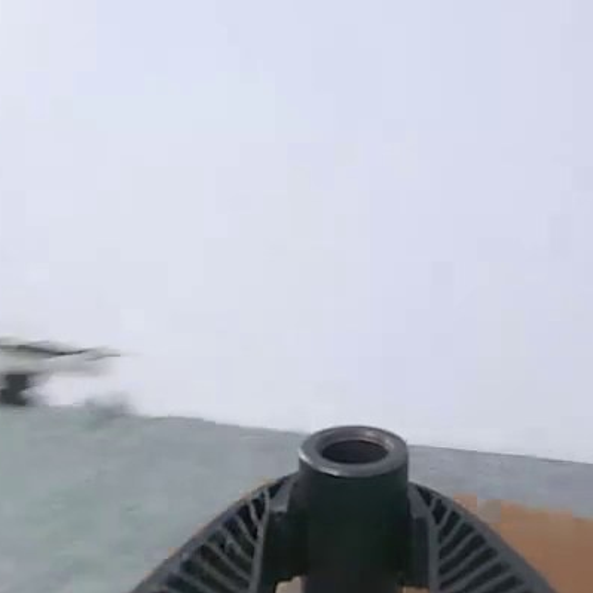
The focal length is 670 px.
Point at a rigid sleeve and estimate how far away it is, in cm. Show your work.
Position in the image: (354, 565)
Edge pixels: (305, 540), (411, 536)
Size in the image = √((411 - 305)² + (540 - 536)²) = 106 px
True size ≈ 1.8 cm
Distance from the camera = focal length · true size / size in the image = 670 · 1.8 / 106 = 11.4 cm
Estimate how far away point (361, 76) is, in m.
0.36
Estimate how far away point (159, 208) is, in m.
0.42
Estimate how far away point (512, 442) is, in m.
0.40
